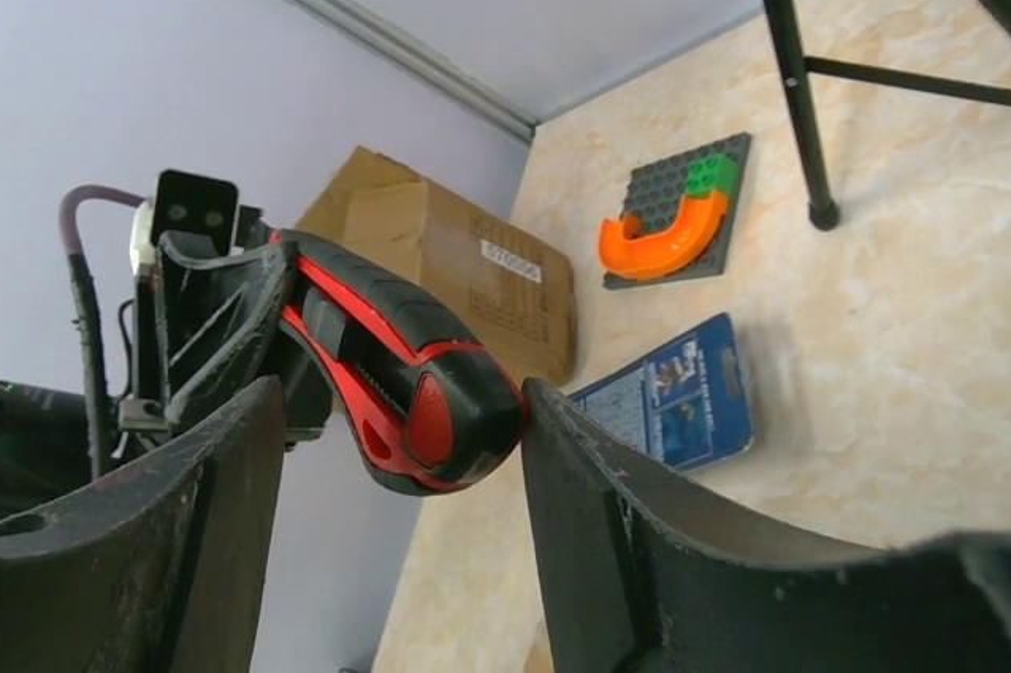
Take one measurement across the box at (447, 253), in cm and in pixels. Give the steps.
Real size ≈ 27.3 cm
Endpoints: (334, 175), (574, 341)
Size in pixels = √((574 − 334)² + (341 − 175)²) = 292 px
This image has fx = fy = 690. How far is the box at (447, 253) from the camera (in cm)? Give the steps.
Depth = focal length × real size ÷ size in pixels = 690 × 27.3 ÷ 292 = 64.5 cm
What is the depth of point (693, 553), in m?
0.07
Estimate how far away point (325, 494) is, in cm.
79.2
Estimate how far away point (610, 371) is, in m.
0.60
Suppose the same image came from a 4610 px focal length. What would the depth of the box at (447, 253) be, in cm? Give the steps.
Depth = focal length × real size ÷ size in pixels = 4610 × 27.3 ÷ 292 = 431.0 cm
